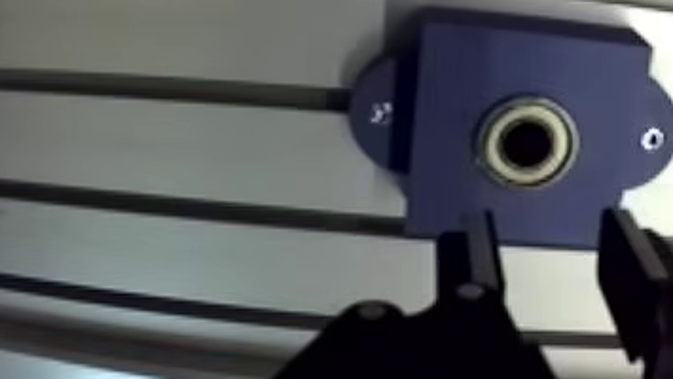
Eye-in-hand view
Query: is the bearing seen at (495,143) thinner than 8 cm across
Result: Yes.
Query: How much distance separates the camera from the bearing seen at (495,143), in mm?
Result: 237 mm.
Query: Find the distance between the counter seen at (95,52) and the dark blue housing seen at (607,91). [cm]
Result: 18.4 cm.
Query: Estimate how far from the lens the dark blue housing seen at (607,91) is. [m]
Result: 0.231 m.
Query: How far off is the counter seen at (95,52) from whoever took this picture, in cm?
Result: 25.1 cm.
